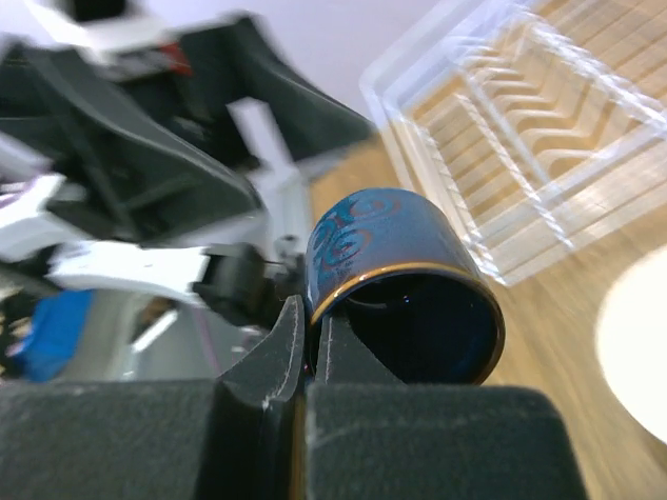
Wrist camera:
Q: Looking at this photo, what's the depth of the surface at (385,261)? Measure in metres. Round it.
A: 0.12 metres.
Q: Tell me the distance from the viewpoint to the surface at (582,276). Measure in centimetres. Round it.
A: 33 centimetres.
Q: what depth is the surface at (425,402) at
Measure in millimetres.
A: 33 millimetres.
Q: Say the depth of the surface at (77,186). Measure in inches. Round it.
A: 9 inches.
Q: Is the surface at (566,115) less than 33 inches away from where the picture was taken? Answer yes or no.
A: Yes.
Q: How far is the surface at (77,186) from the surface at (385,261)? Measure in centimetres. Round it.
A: 19 centimetres.
